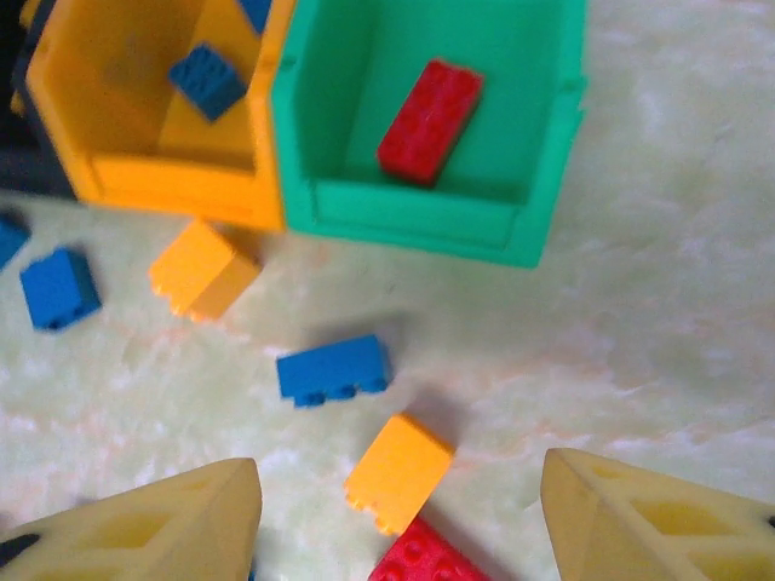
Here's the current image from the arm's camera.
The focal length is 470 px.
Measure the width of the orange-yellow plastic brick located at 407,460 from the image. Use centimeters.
Looks like 3.1 cm.
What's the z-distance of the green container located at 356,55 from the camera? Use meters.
That's 0.257 m.
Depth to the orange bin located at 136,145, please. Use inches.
10.7 in from the camera.
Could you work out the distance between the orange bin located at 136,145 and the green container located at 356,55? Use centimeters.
The distance is about 13.8 cm.
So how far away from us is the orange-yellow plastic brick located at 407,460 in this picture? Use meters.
Looks like 0.198 m.
